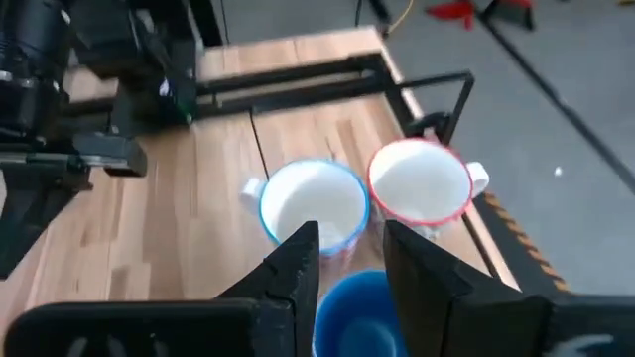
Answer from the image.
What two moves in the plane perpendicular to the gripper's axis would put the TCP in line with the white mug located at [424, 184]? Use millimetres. right by 71, down by 41
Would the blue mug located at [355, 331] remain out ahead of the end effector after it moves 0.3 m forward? No
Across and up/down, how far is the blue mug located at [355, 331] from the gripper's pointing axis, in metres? right by 0.018, down by 0.173
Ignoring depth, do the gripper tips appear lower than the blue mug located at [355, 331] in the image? No
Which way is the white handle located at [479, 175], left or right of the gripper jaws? right
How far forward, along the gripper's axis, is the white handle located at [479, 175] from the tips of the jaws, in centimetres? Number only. 16.1
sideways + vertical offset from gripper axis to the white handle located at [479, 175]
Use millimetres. right by 122, down by 36
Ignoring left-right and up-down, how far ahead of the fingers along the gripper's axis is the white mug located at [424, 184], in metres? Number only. 0.149
